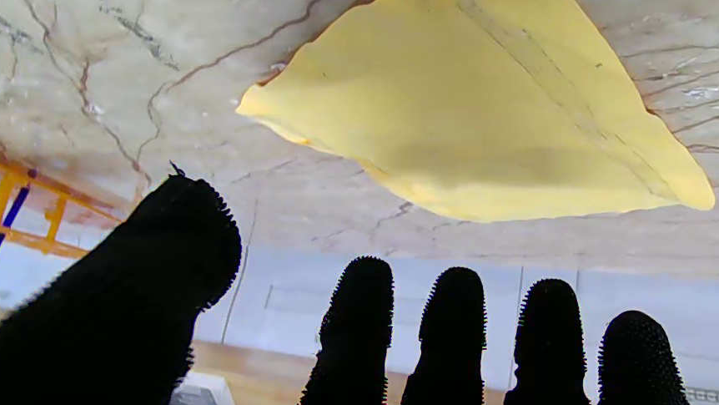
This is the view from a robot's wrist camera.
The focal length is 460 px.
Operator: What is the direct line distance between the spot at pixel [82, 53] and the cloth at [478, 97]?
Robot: 14.8 centimeters
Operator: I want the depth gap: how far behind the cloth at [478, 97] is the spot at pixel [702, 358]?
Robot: 15.0 centimeters
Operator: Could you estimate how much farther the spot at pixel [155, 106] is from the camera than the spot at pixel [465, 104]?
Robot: 6.3 centimeters
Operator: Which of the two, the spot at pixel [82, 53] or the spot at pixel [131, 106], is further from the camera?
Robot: the spot at pixel [131, 106]
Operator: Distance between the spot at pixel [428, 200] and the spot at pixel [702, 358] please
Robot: 25.5 centimeters
